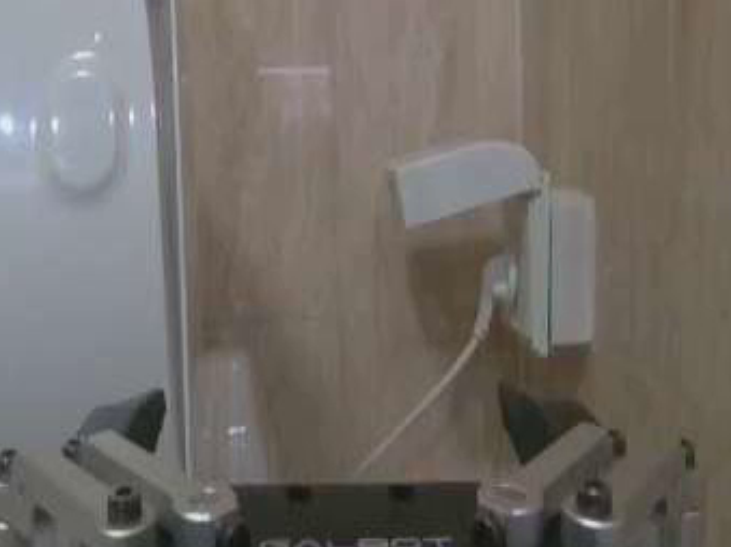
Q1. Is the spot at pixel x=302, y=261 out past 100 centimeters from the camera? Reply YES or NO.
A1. NO

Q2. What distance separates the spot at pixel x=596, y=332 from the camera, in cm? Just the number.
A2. 50.4

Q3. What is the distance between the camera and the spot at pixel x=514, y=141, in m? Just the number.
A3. 0.704

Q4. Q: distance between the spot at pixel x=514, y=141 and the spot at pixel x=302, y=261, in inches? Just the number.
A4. 9.0

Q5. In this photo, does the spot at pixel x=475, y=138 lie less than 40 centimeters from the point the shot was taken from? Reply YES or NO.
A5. NO

